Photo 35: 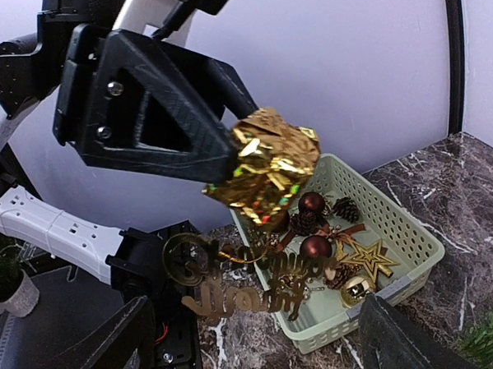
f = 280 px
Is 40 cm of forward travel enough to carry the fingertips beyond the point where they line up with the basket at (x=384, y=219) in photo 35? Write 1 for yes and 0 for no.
1
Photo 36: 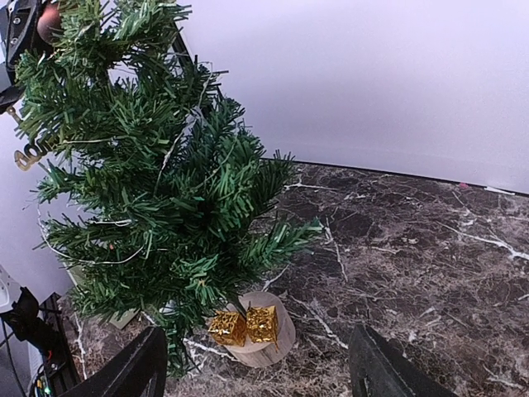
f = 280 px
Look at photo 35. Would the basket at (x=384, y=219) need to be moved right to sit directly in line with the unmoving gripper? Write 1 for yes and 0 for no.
0
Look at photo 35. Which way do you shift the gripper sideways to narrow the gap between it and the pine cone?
right
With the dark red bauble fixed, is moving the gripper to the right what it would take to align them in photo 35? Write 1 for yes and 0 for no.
1
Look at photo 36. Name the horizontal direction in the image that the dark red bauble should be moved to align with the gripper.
right
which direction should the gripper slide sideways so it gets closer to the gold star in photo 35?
right
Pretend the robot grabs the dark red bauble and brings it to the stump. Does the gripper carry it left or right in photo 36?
right
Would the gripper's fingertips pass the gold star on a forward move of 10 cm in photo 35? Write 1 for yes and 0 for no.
0
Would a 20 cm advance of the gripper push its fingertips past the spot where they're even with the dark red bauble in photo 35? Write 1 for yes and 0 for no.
0
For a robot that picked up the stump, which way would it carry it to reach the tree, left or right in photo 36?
left
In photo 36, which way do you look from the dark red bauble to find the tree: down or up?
down
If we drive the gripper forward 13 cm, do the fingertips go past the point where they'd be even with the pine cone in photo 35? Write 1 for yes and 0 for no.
0
